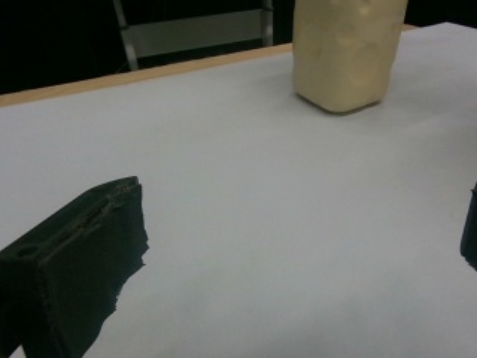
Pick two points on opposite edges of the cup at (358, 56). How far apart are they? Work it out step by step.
Actual span ≈ 9.6 cm
Edge pixels: (294, 56), (394, 56)
Apparent span = 394 − 294 = 100 px
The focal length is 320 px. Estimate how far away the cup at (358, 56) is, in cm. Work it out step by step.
Distance = focal length × actual span / apparent span = 320 × 9.6 / 100 = 30.7 cm
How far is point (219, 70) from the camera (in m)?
0.42
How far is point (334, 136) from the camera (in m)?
0.29
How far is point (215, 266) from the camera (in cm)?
18.6
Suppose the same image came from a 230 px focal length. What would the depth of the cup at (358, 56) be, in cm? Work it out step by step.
Distance = focal length × actual span / apparent span = 230 × 9.6 / 100 = 22.1 cm
